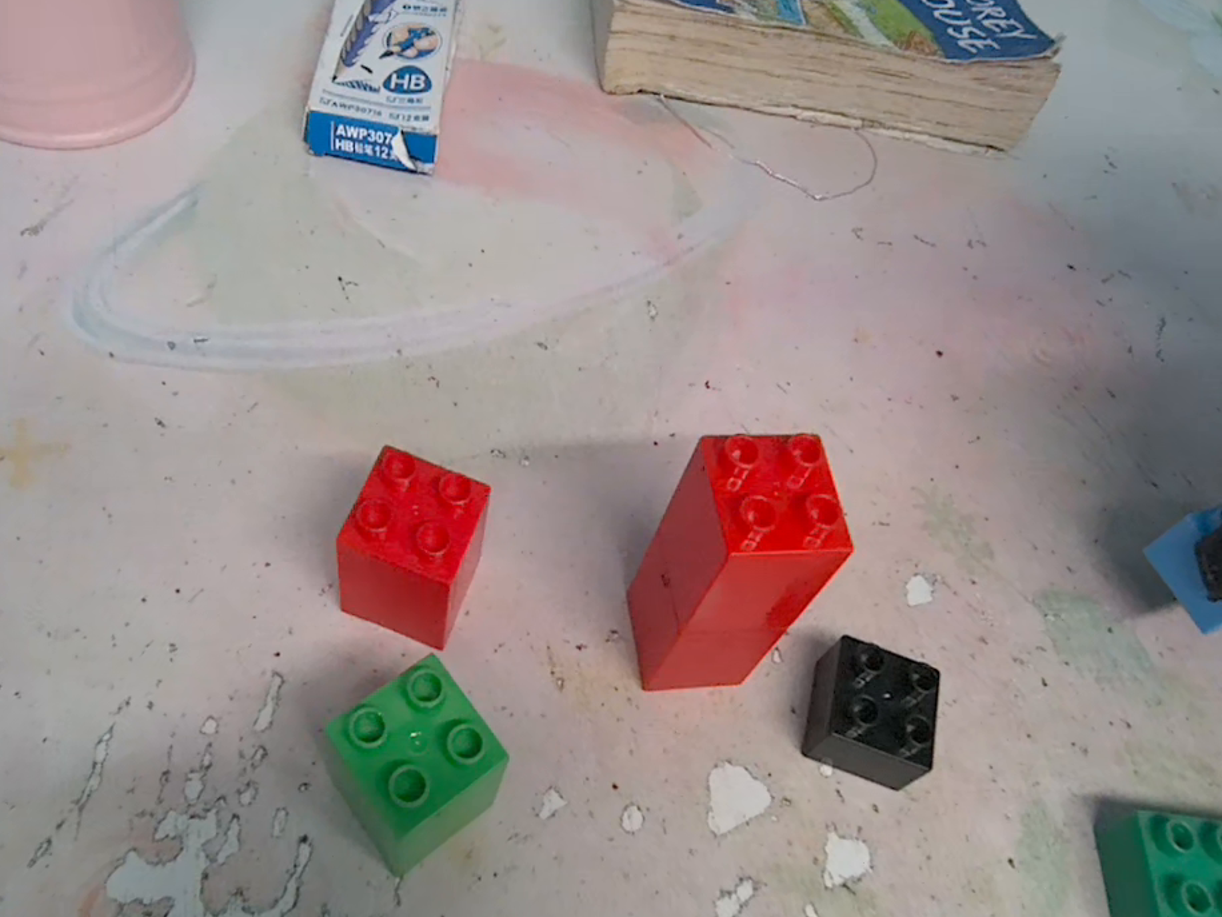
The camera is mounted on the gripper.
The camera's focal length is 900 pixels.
[request] If my eyes are on the red cube at (410, 539) and I'm where the camera is, should I glance left or right to spot the black cube at (870, 713)?
[reply] right
[request] Suppose the tall red brick at (743, 559) was accidentally set down in the red cube at (410, 539)'s spot. To return it, should it go left or right in this view?
[reply] right
[request] Placing a thin print of this photo face down on a lightbox and looking down through the paper, which side would the black cube at (870, 713) appear on: left or right?
[reply] left
[request] With a gradient filter shading the lower part of the frame, which of the red cube at (410, 539) or the green cube at (416, 760) receives heavier shading?
[reply] the green cube
[request] If something is placed just left of the green cube at (416, 760) in the picture, is it on the side of the green cube at (416, 760) that faces the tall red brick at (743, 559)?
[reply] no
